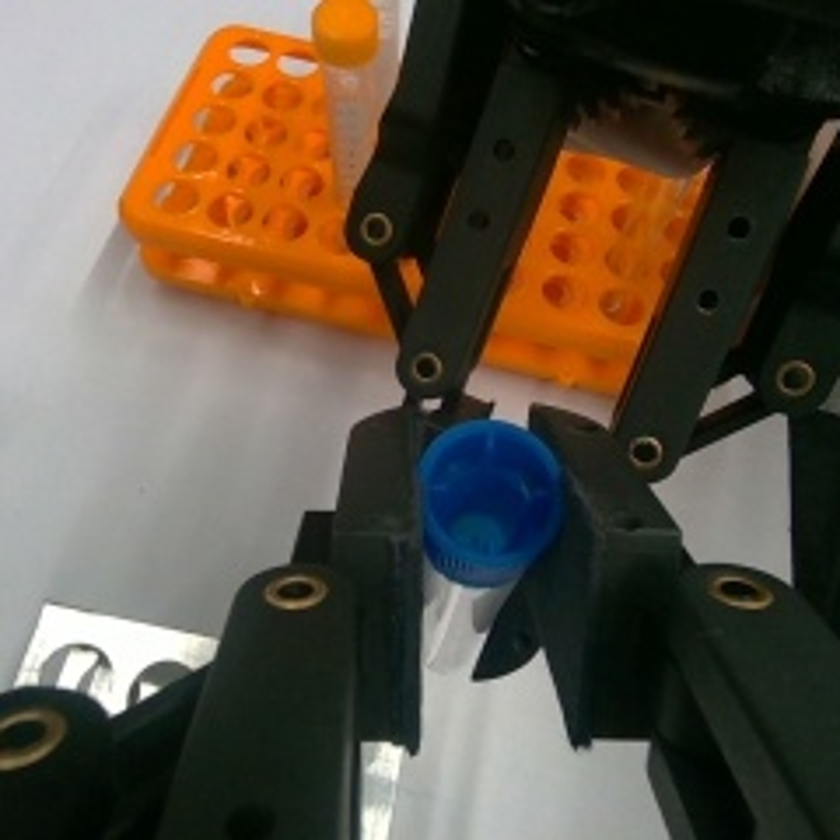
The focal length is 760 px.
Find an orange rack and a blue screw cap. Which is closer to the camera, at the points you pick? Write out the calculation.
Orange rack: pixel (229, 204), depth ≈ 30.4 cm
Blue screw cap: pixel (488, 467), depth ≈ 8.9 cm
Compare the depths: 8.9 < 30.4
Answer: blue screw cap
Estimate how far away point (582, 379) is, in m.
0.310
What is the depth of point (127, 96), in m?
0.385
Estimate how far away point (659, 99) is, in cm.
10.8
